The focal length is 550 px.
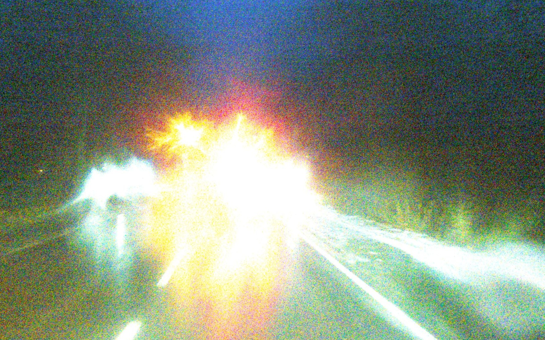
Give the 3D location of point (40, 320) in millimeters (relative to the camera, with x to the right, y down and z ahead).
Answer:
(-2536, 1576, 5971)

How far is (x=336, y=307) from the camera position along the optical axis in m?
6.70

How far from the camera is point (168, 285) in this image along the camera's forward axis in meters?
7.98

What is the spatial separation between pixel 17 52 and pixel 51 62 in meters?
1.90

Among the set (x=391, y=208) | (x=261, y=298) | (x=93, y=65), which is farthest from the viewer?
(x=93, y=65)

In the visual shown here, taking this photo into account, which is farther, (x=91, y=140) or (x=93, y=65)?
(x=91, y=140)

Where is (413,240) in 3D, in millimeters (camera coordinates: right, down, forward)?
(3240, 1547, 12799)

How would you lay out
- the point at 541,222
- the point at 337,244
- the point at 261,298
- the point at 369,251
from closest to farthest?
the point at 261,298
the point at 541,222
the point at 369,251
the point at 337,244

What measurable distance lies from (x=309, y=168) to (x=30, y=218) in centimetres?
1812

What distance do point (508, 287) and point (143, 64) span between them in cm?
2356

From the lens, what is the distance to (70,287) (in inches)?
296

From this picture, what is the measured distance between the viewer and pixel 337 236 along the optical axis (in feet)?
45.1

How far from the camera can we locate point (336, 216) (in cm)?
1998

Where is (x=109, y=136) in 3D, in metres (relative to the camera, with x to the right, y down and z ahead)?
(-8.99, -1.76, 30.39)

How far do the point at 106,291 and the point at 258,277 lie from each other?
2.39 metres

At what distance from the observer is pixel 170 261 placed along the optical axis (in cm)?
1020

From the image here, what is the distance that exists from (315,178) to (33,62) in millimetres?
16247

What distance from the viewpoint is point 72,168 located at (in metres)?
26.2

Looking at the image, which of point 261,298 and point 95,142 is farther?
point 95,142

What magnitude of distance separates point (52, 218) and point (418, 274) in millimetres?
13084

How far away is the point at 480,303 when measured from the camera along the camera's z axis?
23.6ft

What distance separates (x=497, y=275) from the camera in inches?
339

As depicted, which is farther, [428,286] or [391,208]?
[391,208]
